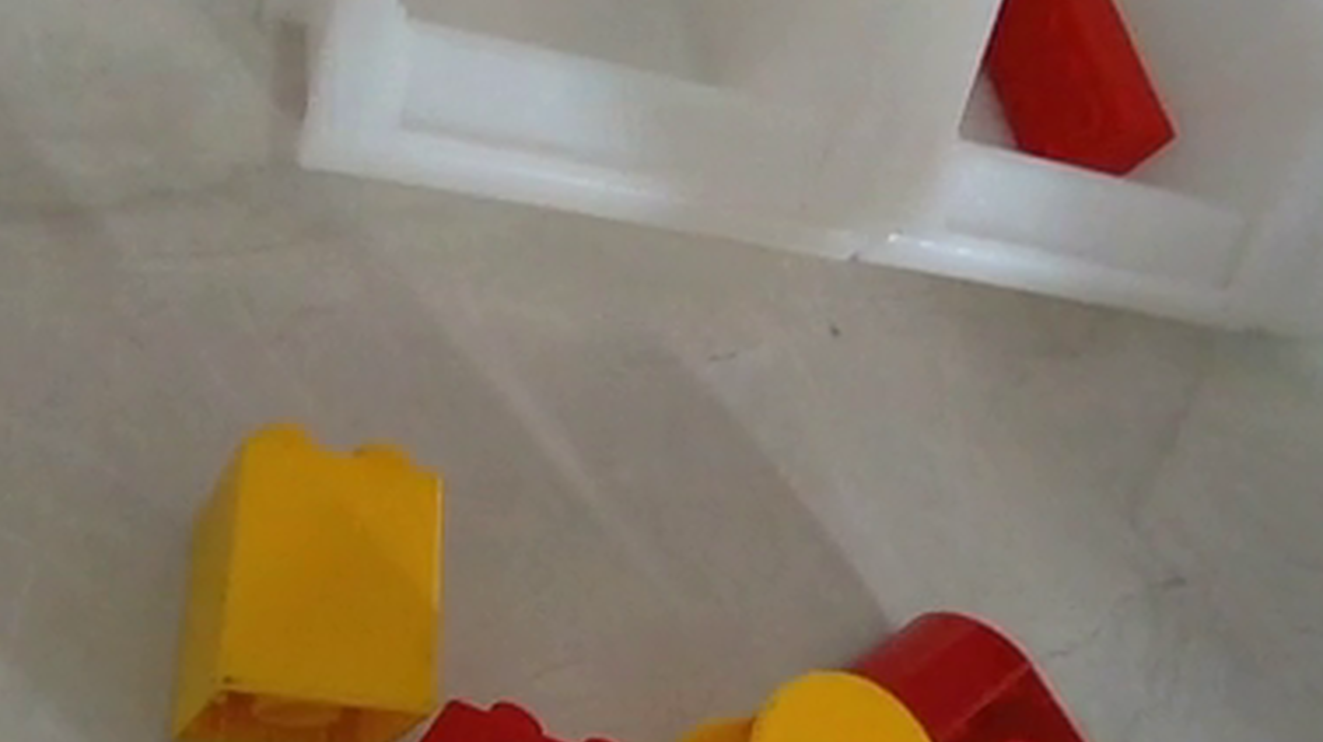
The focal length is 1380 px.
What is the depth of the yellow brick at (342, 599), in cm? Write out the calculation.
Real size ≈ 3.8 cm
Endpoints: (192, 580), (438, 612)
Apparent size = √((438 - 192)² + (612 - 580)²) = 248 px
Depth = focal length · real size / apparent size = 1380 · 3.8 / 248 = 21.1 cm
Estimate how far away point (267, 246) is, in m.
0.260
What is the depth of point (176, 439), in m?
0.233
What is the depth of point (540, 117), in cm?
25.0
